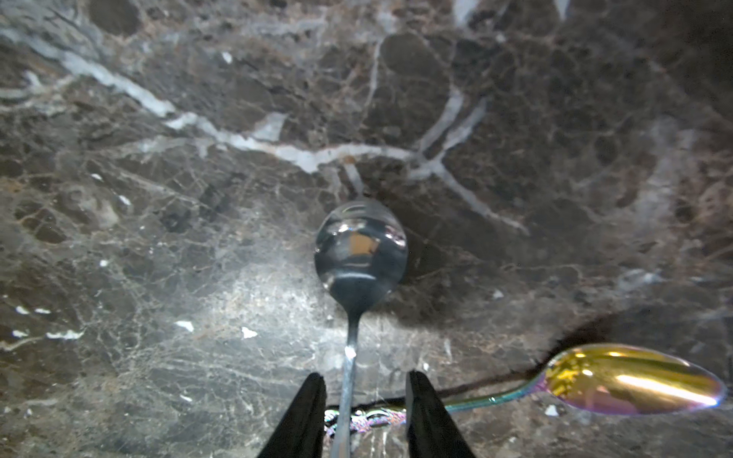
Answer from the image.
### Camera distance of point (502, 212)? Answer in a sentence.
The distance between the lens and point (502, 212) is 3.9 inches.

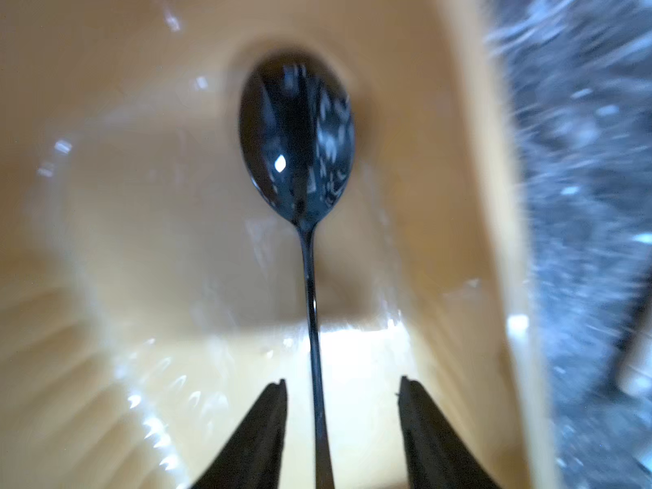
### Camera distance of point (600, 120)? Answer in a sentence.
The distance between the lens and point (600, 120) is 3.9 inches.

